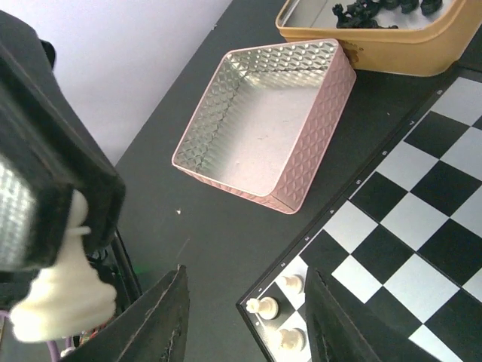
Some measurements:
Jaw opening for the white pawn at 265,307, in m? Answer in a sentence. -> The real width of the white pawn at 265,307 is roughly 0.015 metres.
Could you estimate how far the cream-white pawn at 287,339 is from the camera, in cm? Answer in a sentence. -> In camera coordinates, the cream-white pawn at 287,339 has a depth of 21.3 centimetres.
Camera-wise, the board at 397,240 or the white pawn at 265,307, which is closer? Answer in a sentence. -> Of the board at 397,240 and the white pawn at 265,307, the one in front from the camera's view is the board.
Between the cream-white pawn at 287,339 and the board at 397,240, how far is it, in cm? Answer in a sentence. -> Between the board at 397,240 and the cream-white pawn at 287,339, the distance is 10.7 centimetres.
